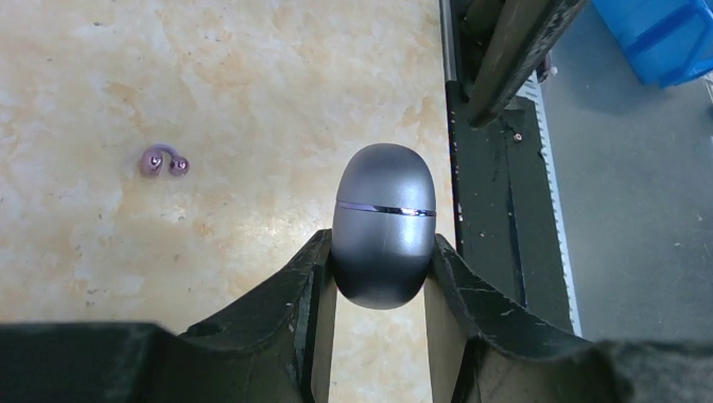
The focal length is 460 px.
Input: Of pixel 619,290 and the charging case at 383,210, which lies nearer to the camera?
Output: the charging case at 383,210
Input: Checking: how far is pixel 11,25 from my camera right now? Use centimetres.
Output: 31.1 centimetres
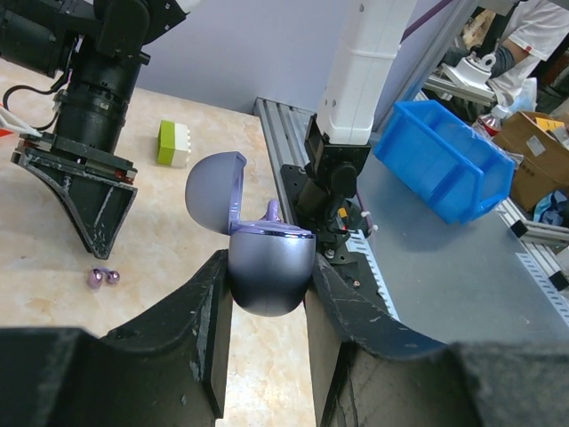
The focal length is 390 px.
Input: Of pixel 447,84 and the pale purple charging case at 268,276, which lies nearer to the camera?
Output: the pale purple charging case at 268,276
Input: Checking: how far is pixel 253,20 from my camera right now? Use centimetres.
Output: 67.9 centimetres
